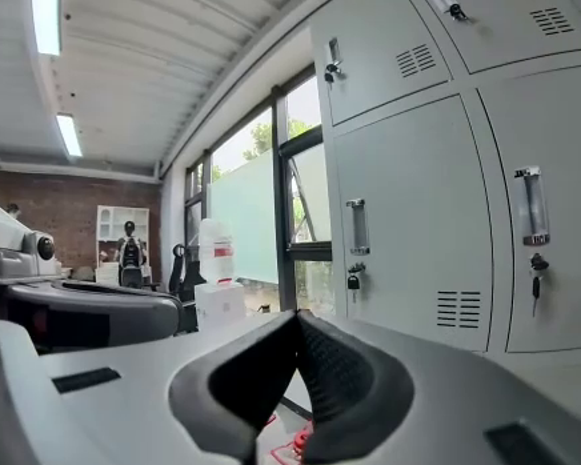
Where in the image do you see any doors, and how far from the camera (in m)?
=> column 407, row 225, 0.31 meters
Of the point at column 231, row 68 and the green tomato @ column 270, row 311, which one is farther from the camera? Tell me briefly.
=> There isn't a green tomato in this view.
